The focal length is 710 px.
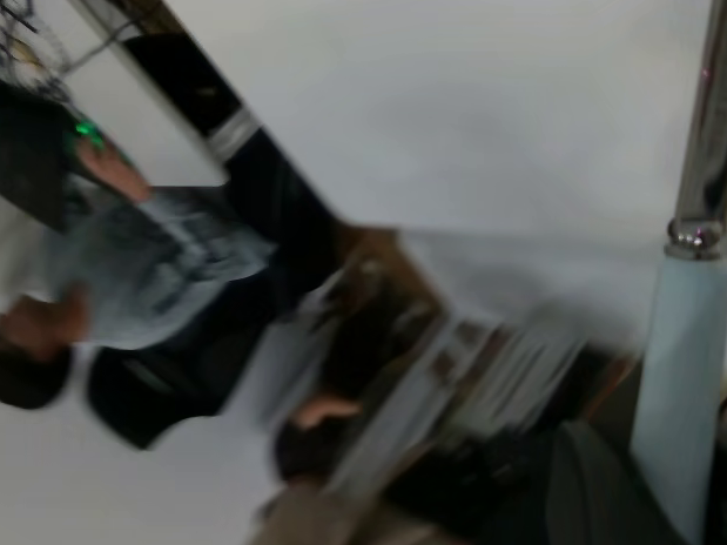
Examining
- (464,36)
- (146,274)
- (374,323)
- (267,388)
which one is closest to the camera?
(464,36)

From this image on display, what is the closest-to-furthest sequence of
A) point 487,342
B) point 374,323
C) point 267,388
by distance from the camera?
point 487,342 < point 374,323 < point 267,388

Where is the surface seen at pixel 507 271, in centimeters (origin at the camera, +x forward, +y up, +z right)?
(109.0, 0.1, 22.0)

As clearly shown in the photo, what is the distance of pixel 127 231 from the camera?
70.42 inches

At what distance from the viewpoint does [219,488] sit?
7.574ft

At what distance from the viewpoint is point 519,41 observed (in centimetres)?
45.0

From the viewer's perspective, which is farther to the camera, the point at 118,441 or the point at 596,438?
the point at 118,441

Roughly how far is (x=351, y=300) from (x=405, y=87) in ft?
5.207

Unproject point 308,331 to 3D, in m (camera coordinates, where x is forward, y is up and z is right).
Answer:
(2.369, -0.198, -0.184)

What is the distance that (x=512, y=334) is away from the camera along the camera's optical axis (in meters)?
1.327

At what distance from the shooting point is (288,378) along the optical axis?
7.724 ft

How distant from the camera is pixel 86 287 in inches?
69.94

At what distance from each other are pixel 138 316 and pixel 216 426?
0.713m

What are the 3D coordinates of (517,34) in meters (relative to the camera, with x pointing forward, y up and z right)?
(0.447, 0.147, 0.095)

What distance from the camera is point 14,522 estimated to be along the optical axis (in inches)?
88.68

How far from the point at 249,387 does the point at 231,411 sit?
9.7cm

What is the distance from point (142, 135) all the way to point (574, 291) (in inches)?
31.20

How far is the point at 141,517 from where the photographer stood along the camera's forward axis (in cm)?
227.6

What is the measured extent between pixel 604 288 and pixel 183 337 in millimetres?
1518

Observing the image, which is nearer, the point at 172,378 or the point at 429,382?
the point at 429,382

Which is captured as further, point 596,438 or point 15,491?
point 15,491

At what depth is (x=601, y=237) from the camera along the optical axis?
550mm

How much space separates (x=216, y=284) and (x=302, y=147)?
1.089 m
